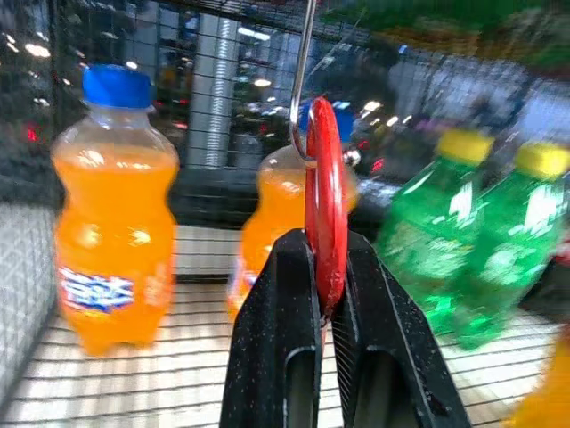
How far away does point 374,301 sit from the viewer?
67mm

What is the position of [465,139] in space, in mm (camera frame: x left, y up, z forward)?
(-114, 49, 228)

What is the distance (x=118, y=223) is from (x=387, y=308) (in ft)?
0.522

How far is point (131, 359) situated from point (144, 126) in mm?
140

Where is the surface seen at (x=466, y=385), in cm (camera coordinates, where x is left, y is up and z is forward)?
(-12.8, -12.4, 25.4)

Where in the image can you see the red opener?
(327, 209)

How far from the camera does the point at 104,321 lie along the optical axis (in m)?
0.199

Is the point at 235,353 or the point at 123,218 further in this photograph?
the point at 123,218

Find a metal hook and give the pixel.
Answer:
(300,78)

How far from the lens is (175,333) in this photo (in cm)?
24.2

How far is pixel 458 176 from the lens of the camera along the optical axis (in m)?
0.241

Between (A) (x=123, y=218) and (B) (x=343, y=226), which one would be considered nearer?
(B) (x=343, y=226)

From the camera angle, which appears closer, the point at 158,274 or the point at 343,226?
the point at 343,226

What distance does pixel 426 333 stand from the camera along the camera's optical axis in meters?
0.064

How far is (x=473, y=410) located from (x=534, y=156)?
0.582 ft

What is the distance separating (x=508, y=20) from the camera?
20.0 centimetres

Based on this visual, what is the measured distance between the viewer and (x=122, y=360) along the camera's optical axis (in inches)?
8.32

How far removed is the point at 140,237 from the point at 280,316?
0.484 ft

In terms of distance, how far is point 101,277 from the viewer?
0.187 meters
